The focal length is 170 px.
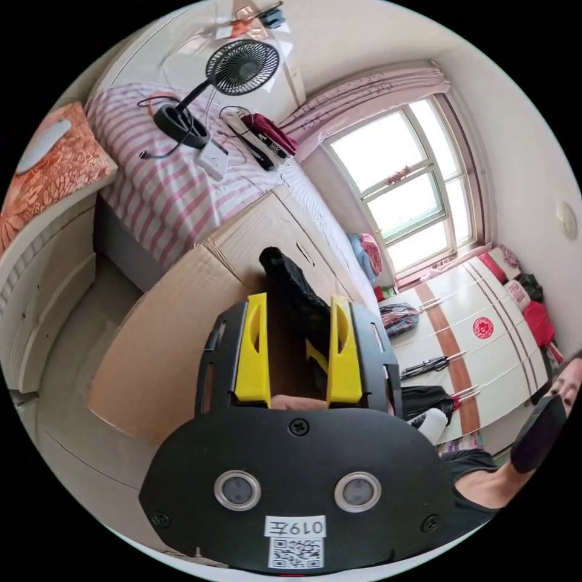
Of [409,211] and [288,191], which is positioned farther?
[409,211]

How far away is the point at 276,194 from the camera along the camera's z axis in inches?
31.26

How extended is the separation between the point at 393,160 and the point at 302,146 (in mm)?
1806

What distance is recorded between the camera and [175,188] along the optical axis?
0.316 meters

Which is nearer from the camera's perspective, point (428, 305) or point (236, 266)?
point (236, 266)

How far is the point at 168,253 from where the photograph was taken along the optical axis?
0.389m

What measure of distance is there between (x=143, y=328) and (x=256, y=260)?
0.321 meters

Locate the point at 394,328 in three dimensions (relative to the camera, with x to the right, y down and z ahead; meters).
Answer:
(1.958, 0.633, 2.929)

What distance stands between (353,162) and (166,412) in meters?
3.753

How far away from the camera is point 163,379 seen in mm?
174

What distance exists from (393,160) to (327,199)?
1.605 meters

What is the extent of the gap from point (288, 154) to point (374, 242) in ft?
7.781

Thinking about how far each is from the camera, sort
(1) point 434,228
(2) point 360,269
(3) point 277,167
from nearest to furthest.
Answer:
(3) point 277,167 → (2) point 360,269 → (1) point 434,228

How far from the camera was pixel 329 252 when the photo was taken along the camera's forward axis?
1142mm

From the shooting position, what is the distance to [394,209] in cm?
305.5

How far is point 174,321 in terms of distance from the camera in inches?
8.66

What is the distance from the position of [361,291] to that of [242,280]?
171.0cm

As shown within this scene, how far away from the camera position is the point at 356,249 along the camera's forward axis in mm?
2778

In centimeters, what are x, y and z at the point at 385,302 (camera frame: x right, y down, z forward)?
(218.6, 16.1, 370.4)

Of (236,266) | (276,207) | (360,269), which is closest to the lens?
(236,266)

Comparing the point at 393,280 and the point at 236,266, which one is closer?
the point at 236,266

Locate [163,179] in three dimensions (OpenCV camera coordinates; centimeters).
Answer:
(-32.0, -28.5, 28.6)

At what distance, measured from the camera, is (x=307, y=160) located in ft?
7.626
